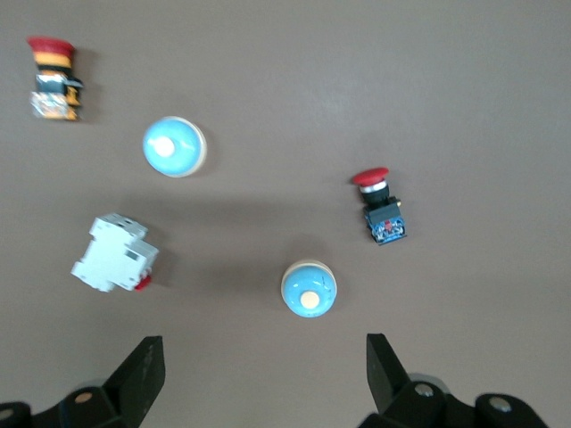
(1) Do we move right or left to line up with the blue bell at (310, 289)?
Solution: Right.
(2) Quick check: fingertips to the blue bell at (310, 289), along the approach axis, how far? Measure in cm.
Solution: 20.4cm.
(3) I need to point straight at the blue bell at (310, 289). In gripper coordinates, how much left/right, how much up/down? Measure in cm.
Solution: 3.7cm to the right, then 4.4cm down.
